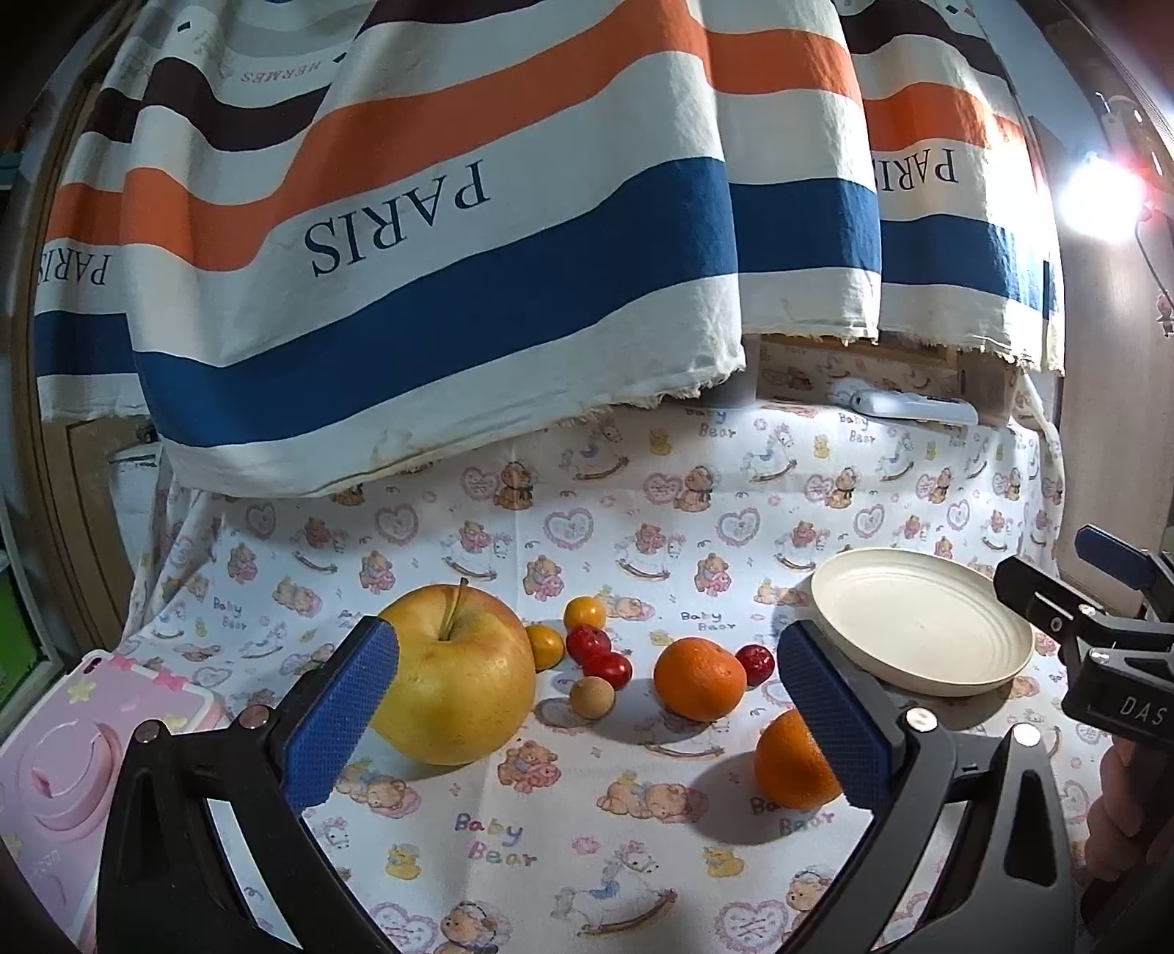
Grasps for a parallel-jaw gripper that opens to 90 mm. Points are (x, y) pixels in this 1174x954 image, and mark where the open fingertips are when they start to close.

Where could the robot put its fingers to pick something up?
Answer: [[630, 681], [766, 707]]

